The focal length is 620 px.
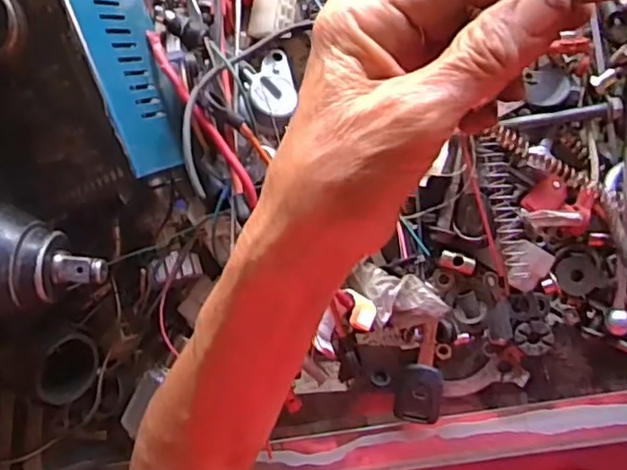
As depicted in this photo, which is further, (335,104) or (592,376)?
(592,376)

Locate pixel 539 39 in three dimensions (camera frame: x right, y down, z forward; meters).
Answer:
(0.072, -0.062, 0.198)

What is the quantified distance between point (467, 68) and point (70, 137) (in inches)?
8.23

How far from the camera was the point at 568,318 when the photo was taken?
14.93 inches

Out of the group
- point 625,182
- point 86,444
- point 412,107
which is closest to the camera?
point 412,107

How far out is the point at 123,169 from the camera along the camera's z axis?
0.307 meters

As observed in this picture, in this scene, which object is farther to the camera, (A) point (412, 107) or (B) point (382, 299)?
(B) point (382, 299)

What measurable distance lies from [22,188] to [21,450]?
171mm

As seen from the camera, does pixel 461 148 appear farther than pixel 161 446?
Yes

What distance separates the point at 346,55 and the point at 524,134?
0.699 feet

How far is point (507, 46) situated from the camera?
19.6cm

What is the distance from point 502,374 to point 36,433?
292 mm

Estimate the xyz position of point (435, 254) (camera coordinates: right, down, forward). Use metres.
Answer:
(0.075, 0.012, 0.383)

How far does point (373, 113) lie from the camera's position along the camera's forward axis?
0.651 ft

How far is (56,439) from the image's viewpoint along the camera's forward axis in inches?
15.35

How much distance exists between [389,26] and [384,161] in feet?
0.155

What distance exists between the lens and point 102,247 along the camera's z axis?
0.381 m

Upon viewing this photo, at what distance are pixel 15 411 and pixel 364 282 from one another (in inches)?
9.19

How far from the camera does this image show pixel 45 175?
1.077 ft

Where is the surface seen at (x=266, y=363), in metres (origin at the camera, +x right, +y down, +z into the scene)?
(-0.021, 0.057, 0.275)

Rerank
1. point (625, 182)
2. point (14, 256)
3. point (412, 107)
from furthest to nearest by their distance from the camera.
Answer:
point (625, 182), point (14, 256), point (412, 107)

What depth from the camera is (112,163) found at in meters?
0.310

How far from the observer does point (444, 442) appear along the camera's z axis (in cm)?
39.4
